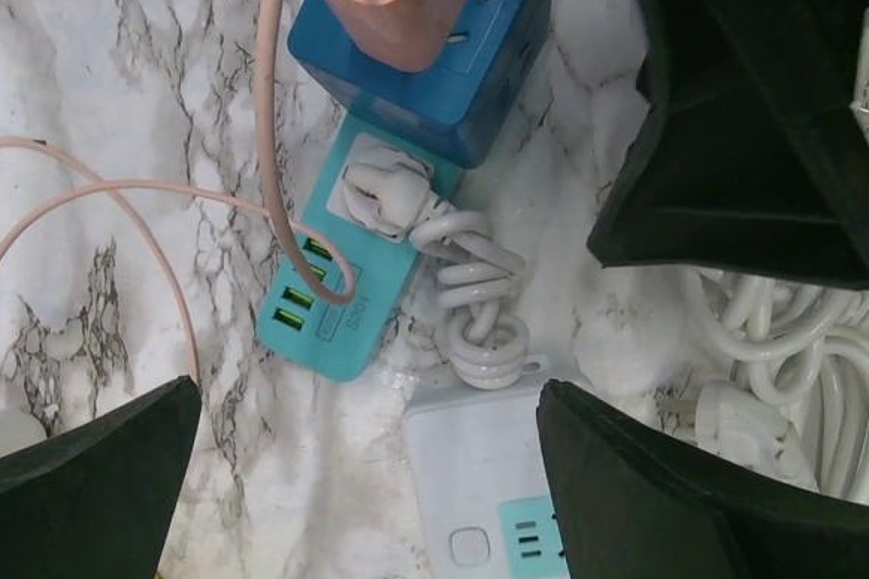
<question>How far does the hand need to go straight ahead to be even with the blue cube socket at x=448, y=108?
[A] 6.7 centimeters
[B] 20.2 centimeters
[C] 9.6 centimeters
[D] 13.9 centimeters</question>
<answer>[A]</answer>
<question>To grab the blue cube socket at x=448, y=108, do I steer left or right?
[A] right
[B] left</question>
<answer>[A]</answer>
